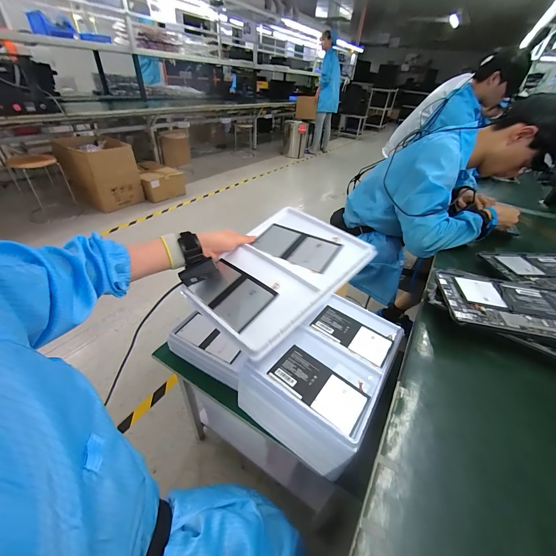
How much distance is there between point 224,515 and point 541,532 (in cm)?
36.0

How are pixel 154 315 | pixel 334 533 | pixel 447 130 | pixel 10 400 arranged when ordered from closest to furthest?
pixel 10 400
pixel 334 533
pixel 447 130
pixel 154 315

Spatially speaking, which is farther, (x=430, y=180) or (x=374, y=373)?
(x=430, y=180)

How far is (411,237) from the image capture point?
30.93 inches

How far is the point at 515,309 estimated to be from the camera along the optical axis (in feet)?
1.641

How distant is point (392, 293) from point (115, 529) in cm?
104.6

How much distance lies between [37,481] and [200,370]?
0.478 metres

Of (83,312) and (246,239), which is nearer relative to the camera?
(83,312)

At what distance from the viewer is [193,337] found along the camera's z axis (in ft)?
2.218

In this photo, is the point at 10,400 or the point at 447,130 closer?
the point at 10,400

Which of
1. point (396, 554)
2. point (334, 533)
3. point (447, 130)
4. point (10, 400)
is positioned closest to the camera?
point (10, 400)

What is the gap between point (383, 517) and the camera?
280mm

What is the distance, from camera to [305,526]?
0.770 metres

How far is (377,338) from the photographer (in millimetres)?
603

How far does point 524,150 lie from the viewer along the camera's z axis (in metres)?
0.782

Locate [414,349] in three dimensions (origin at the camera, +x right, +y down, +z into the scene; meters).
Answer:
(0.245, 0.128, 0.471)

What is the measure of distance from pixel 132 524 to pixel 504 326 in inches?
23.29

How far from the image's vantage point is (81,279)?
385mm

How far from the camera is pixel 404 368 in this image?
433 mm

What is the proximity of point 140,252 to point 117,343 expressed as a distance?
43.71 inches

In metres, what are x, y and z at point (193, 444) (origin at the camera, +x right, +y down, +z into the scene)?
(-0.312, 0.617, 0.974)

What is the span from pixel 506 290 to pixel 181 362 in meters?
0.757

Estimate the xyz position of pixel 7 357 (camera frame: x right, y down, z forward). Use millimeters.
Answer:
(-190, 56, 185)
